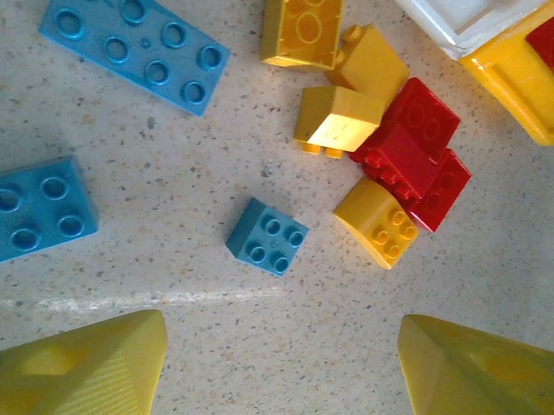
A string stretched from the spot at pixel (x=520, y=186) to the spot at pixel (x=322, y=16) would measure 24.9 cm.
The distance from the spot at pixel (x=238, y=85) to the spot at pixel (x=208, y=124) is 2.5 cm.
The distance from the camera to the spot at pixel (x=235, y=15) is 15.9 cm.
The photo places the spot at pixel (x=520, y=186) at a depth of 29.5 cm.
